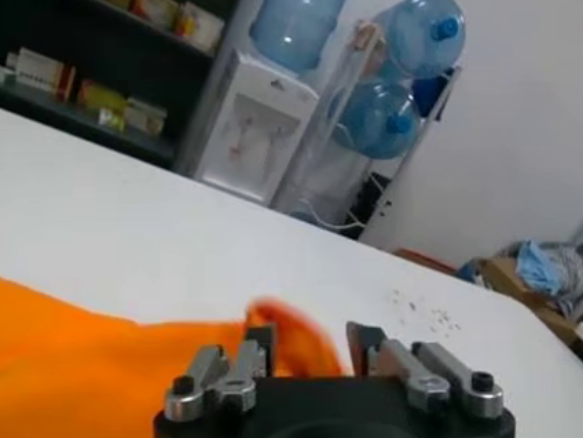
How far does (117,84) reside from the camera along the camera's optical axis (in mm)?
1749

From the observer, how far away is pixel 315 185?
6.857ft

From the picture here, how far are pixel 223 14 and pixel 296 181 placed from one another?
2.300ft

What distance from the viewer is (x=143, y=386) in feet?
0.885

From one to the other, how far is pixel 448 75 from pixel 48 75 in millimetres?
1427

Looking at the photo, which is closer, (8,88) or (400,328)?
(400,328)

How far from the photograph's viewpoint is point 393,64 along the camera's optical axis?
1.627 meters

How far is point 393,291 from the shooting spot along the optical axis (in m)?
0.597

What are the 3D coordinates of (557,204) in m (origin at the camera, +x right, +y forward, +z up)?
(1.419, 2.383, 0.076)

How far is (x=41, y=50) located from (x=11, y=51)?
0.343 ft

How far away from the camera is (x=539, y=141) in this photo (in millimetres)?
2201

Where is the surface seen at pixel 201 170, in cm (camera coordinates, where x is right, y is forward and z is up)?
(-31.5, 158.5, 16.9)

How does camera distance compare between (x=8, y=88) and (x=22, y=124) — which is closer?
(x=22, y=124)

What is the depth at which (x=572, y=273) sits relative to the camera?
7.604ft

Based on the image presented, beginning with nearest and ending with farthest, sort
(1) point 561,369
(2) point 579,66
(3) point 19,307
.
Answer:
(3) point 19,307 → (1) point 561,369 → (2) point 579,66

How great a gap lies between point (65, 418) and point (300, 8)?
147.0 cm

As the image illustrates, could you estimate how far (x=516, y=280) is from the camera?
2192mm
